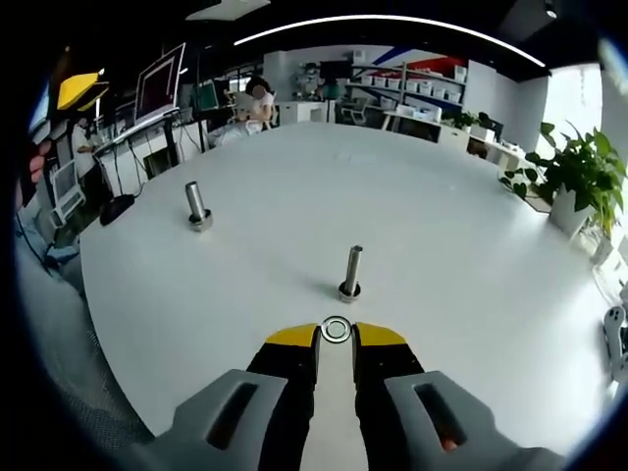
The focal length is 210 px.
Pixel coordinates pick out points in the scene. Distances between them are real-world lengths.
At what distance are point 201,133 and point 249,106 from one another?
59.6 centimetres

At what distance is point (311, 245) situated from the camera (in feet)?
0.792

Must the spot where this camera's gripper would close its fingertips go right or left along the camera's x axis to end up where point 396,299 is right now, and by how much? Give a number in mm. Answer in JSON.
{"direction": "right", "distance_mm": 54}

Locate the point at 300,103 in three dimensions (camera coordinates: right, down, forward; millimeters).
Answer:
(-429, -1968, 2671)

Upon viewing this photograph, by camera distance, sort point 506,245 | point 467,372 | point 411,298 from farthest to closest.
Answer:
point 506,245, point 411,298, point 467,372

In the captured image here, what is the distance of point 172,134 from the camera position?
58.3 cm

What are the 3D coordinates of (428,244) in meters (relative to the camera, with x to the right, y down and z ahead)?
(0.130, 0.014, 0.251)

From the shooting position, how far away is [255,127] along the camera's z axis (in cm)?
182.5

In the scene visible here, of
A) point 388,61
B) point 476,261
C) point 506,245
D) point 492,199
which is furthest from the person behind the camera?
point 388,61

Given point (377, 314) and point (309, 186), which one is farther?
point (309, 186)

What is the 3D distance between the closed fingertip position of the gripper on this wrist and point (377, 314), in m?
0.057

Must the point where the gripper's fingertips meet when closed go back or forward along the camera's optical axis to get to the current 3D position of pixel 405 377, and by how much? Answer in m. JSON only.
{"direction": "back", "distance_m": 0.072}

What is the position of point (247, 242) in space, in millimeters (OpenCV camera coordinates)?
(-99, 11, 239)

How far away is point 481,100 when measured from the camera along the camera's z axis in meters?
2.430

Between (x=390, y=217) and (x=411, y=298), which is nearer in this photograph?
(x=411, y=298)

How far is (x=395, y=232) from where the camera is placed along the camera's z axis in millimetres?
271

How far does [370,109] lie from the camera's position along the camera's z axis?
10.910 ft

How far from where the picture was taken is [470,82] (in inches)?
92.85

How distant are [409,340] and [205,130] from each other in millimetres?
2382

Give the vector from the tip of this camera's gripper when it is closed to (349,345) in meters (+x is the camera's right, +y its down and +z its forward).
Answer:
(0.005, 0.034, 0.020)

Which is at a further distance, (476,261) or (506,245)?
(506,245)

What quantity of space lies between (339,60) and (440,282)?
4.522 metres

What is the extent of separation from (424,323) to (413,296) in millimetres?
31

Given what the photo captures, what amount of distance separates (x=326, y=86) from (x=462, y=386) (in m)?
4.372

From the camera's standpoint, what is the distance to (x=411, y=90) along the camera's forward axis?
2994 millimetres

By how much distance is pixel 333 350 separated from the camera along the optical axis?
144 millimetres

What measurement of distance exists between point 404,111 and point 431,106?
4.900ft
